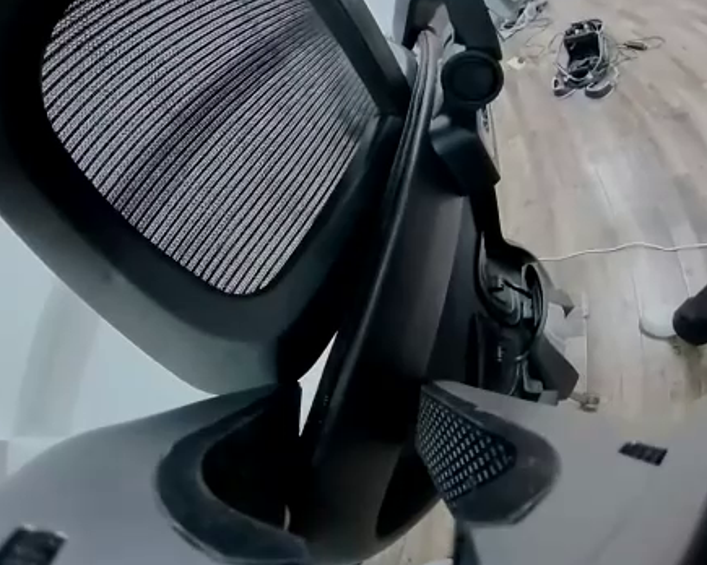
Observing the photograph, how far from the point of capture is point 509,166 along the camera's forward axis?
1.260 meters

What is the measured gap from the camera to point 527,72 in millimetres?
1268

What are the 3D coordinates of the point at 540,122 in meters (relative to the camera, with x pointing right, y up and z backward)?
(1.185, 0.983, -1.119)

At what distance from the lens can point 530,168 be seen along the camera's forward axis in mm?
1131

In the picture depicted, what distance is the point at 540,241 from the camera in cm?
99.9

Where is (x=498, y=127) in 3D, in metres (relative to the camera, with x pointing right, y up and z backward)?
(1.054, 1.105, -1.407)

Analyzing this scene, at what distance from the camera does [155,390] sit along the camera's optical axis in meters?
0.767

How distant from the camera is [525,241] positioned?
1.063 metres

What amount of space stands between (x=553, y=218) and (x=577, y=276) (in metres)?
0.321

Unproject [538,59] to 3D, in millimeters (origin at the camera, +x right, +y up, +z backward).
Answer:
(1487, 1739, -1185)

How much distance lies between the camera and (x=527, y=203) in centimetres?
110.4

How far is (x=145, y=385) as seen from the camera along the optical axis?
74.8 centimetres

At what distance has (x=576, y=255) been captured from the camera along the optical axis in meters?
0.844
